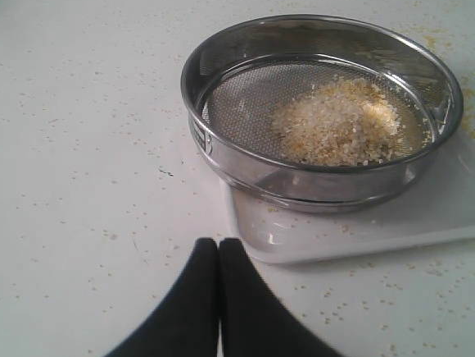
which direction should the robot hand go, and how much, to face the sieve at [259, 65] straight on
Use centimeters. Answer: right 4.5 centimeters, then up 2.0 centimeters
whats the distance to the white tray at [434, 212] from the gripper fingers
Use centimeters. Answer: 22.5 centimeters
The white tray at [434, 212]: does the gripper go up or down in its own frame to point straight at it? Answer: down
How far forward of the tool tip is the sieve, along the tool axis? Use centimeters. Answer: 30.3 centimeters
